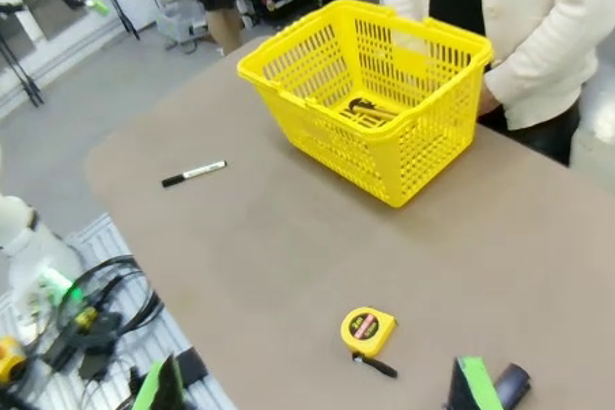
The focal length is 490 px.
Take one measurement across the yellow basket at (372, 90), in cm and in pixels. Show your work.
True size ~ 27.5 cm
Edge pixels: (319, 159), (407, 20)
Size in the image = sqrt((407 - 319)**2 + (159 - 20)**2) = 165 px
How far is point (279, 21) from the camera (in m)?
3.31
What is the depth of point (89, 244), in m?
1.12
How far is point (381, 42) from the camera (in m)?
0.83
